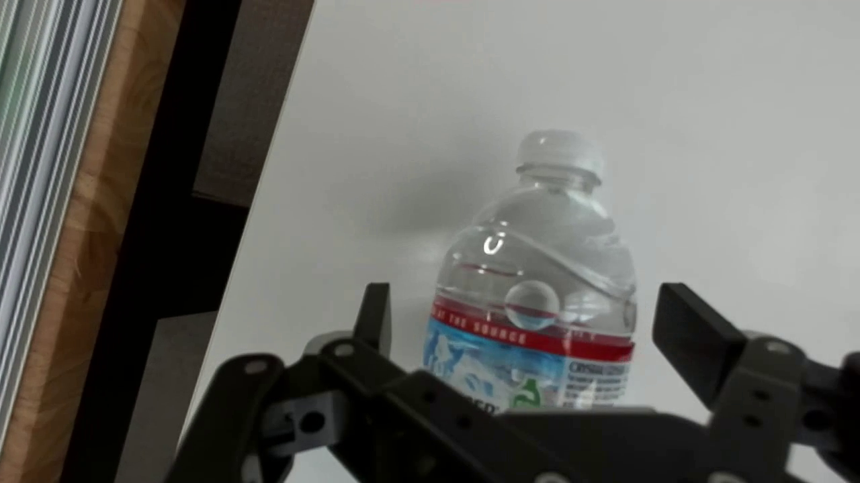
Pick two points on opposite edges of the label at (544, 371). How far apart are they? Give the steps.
Real span ≈ 6.0 cm
Edge pixels: (424, 345), (623, 389)
Apparent span = √((623 - 424)² + (389 - 345)²) = 204 px
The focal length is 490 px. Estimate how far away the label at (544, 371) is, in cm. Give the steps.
Depth = focal length × real span / apparent span = 490 × 6.0 / 204 = 14.4 cm
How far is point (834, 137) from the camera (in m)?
0.18
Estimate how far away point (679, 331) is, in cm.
14.4
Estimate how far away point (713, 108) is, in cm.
18.5
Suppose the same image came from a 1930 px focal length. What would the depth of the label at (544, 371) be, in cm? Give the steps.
Depth = focal length × real span / apparent span = 1930 × 6.0 / 204 = 56.8 cm
